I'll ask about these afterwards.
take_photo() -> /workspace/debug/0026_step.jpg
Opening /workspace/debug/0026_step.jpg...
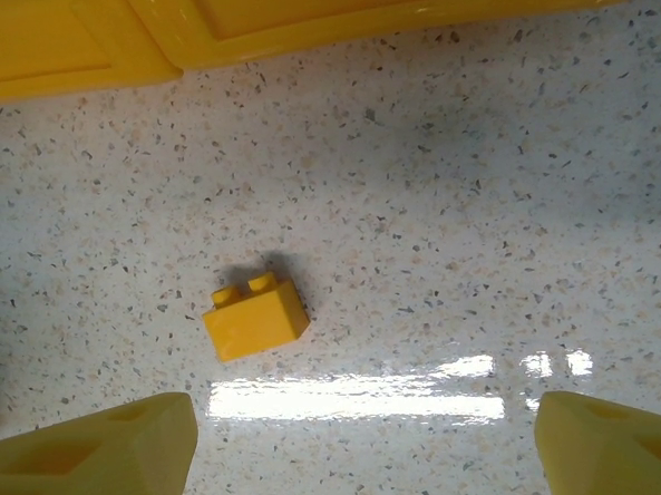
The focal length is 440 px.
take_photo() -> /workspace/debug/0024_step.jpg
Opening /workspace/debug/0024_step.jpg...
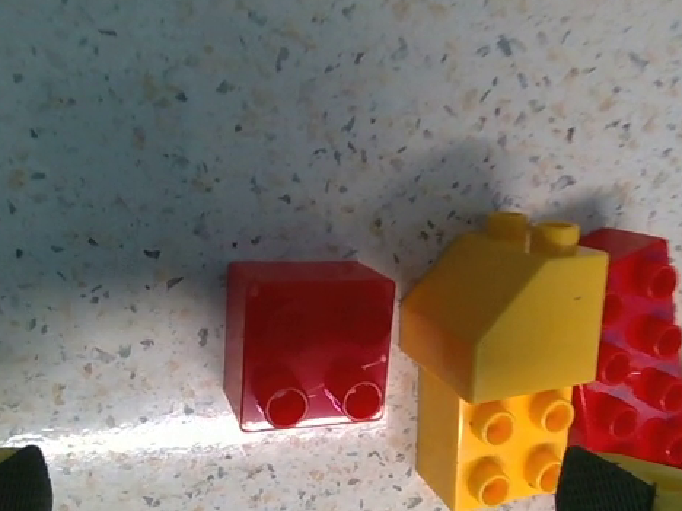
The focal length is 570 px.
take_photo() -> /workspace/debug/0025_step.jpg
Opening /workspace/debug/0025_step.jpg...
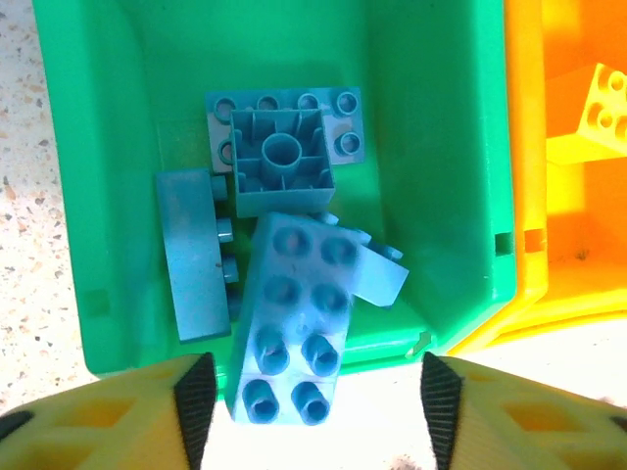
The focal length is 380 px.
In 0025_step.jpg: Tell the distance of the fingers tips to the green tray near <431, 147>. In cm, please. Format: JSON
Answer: {"value_cm": 9.0}
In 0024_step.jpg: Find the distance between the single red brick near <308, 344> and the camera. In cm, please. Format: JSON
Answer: {"value_cm": 11.3}
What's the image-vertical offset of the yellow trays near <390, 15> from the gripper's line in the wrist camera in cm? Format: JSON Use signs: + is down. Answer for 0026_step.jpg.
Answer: {"down_cm": -7.7}
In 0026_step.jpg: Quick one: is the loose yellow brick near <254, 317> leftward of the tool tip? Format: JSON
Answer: {"value": true}
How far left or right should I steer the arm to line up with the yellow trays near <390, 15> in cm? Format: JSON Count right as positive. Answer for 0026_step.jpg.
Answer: {"right_cm": 0.6}
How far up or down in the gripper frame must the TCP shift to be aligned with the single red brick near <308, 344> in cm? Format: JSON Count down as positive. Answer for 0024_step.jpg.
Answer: {"down_cm": -0.8}
